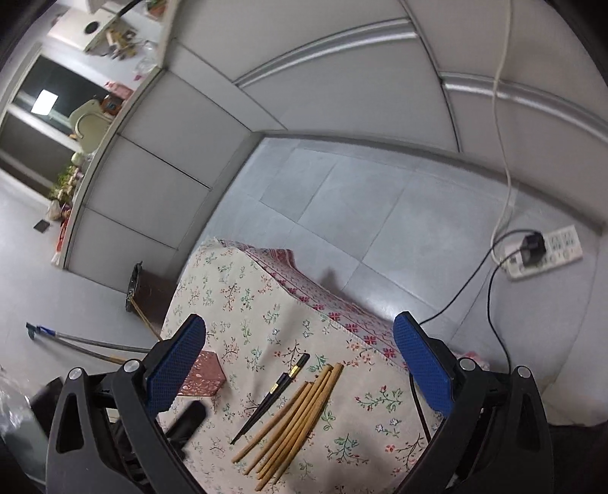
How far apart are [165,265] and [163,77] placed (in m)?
1.059

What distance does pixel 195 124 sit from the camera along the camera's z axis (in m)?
0.995

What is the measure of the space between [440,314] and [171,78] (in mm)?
1411

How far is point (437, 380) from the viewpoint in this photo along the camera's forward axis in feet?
0.217

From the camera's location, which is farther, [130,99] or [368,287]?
[130,99]

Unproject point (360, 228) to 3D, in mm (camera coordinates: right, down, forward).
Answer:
(164, -62, 624)

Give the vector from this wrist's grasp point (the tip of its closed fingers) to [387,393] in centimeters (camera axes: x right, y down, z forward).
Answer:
(9.1, 11.3, 7.1)

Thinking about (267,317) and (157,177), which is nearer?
(267,317)

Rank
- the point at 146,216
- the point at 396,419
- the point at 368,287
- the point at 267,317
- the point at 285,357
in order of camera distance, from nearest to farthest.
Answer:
the point at 396,419 → the point at 285,357 → the point at 267,317 → the point at 368,287 → the point at 146,216

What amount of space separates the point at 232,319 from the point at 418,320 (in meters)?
0.380

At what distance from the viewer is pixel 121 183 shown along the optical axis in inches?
34.98

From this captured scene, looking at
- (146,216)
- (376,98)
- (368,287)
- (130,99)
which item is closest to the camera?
(376,98)

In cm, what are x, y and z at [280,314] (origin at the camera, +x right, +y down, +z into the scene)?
(-2.7, 8.7, 31.5)

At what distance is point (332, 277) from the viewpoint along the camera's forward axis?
62.6 cm

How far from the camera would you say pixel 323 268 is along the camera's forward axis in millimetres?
655

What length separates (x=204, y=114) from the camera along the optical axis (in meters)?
0.998

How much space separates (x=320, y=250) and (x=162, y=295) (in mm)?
875

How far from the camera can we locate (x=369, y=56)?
1.014ft

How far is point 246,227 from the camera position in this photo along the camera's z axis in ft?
3.279

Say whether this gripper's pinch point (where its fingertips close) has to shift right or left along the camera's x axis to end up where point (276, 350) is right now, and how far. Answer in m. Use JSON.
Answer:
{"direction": "left", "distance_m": 0.034}

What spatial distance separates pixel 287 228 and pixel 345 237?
0.245m

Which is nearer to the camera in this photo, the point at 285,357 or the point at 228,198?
the point at 285,357

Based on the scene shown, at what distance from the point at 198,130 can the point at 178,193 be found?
35.7 cm

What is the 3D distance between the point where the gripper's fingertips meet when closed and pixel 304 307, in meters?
0.176

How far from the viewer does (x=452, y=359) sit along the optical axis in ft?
0.229

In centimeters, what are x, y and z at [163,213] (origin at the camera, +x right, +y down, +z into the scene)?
(-73.7, -20.3, 110.2)

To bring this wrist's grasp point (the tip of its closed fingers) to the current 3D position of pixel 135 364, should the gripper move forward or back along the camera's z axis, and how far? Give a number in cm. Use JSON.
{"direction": "back", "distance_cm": 6.8}
